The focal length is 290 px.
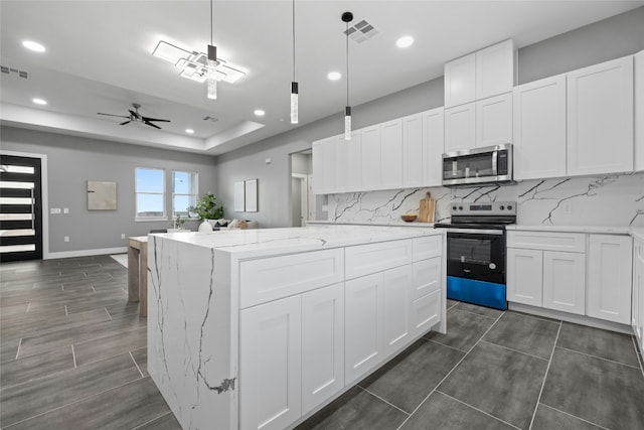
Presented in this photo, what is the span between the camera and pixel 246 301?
1.06 meters

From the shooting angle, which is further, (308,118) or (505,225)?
(308,118)

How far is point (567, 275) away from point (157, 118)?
24.3 ft

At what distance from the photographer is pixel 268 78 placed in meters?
3.91

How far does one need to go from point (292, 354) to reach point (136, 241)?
277 centimetres

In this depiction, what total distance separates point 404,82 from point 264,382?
4.08 meters

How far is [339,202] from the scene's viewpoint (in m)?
5.35

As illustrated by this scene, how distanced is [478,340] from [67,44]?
194 inches

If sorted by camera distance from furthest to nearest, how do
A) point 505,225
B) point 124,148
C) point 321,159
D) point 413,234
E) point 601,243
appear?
point 124,148 → point 321,159 → point 505,225 → point 601,243 → point 413,234

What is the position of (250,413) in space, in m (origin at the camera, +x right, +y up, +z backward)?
(-0.27, -0.75, -1.09)

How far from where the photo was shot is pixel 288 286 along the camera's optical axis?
121 centimetres

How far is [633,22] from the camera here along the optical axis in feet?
8.58

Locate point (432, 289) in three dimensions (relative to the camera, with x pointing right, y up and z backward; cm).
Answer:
(86, -58, -224)

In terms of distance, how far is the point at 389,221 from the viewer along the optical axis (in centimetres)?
452

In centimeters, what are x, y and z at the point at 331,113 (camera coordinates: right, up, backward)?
(18, 187, -527)

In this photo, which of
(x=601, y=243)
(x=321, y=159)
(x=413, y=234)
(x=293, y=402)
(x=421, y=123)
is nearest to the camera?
(x=293, y=402)

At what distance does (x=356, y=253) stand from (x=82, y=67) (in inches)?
167

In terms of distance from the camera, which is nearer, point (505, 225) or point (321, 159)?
point (505, 225)

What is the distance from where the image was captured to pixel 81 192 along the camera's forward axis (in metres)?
6.74

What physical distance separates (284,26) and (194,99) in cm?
244

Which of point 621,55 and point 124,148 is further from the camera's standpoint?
point 124,148

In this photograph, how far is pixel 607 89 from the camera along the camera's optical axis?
251 centimetres

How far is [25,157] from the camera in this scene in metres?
6.08
